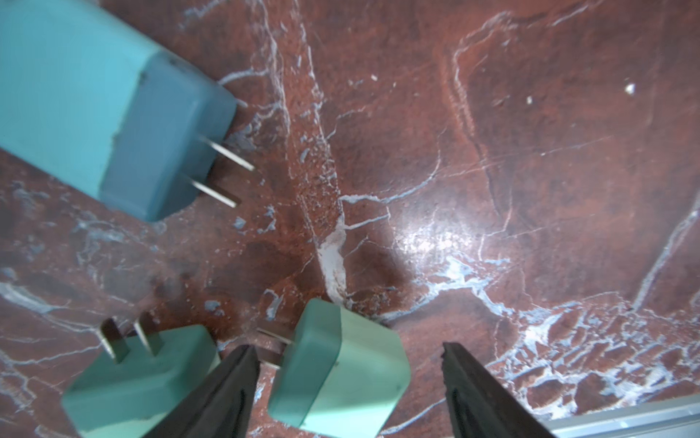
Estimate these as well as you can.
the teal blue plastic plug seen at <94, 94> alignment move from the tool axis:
60mm to the left, then 86mm up.
